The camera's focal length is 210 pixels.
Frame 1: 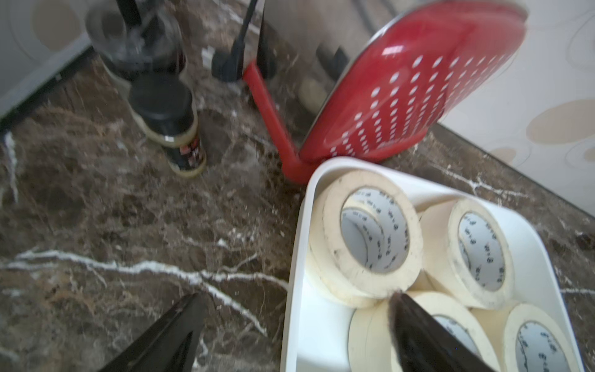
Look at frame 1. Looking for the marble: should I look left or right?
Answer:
left
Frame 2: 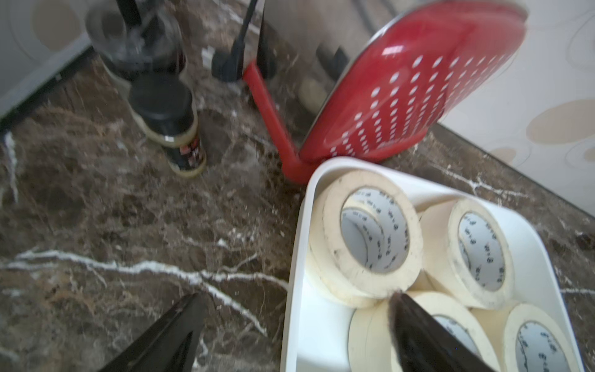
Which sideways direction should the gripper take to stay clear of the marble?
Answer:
right
